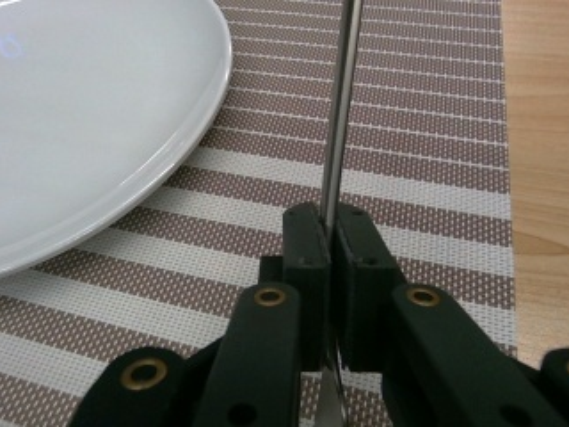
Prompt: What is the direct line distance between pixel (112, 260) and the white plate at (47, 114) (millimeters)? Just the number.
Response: 88

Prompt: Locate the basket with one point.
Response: not in view

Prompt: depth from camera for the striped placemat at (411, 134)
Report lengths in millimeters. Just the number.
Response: 161

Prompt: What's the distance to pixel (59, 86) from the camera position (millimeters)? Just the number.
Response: 189

